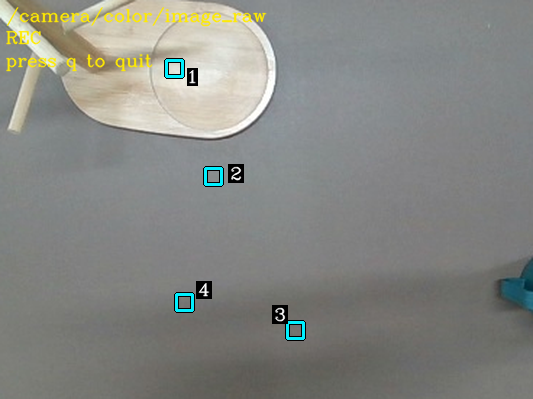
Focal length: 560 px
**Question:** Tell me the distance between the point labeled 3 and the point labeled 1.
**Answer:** ~30.1 cm.

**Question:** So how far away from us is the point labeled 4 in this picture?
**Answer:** ~59.4 cm.

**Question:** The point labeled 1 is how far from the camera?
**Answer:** ~57.7 cm.

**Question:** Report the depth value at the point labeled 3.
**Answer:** ~59.6 cm.

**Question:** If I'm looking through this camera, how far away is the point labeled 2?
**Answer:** ~58.9 cm.

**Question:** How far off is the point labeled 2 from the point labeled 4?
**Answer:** ~13.7 cm.

